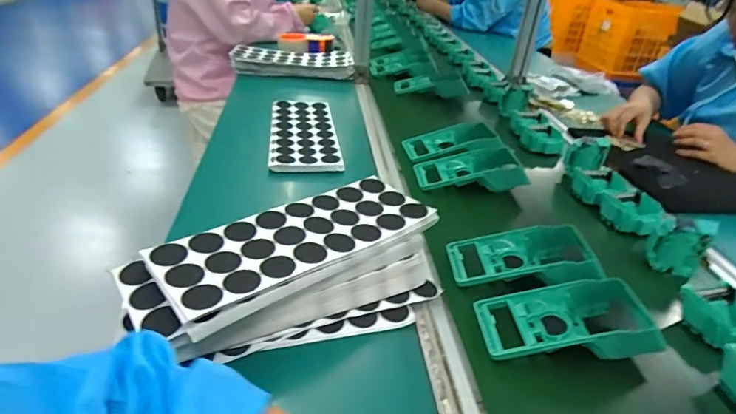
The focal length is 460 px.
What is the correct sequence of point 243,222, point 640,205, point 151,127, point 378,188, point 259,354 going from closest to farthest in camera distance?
point 259,354 < point 243,222 < point 378,188 < point 640,205 < point 151,127

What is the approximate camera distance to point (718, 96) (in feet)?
3.189

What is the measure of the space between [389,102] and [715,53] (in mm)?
746

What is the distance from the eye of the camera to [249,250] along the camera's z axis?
0.475m

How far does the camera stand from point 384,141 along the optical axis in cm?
122.1

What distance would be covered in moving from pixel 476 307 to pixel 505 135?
704 millimetres

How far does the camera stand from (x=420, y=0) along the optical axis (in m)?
2.330

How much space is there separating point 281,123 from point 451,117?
1.598 feet

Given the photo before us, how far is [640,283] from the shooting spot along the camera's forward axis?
707 millimetres

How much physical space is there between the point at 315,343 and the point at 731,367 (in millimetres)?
436

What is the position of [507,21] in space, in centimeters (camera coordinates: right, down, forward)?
(61.5, -81.7, 204.9)

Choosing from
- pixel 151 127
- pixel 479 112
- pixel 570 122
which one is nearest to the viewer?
pixel 570 122

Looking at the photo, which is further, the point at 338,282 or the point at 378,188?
the point at 378,188

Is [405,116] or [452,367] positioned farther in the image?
[405,116]

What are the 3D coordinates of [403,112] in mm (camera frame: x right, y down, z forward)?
(93, -251, 1224)

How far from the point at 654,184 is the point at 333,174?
23.10 inches

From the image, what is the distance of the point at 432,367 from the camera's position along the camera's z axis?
1.528 ft

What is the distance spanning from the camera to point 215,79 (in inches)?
61.46

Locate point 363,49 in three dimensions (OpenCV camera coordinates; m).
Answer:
(-0.011, -0.411, 1.214)

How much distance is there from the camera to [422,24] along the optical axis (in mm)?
2008

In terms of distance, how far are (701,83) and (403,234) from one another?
952 millimetres

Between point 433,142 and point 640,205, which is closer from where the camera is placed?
point 640,205

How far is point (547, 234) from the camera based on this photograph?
0.636 m
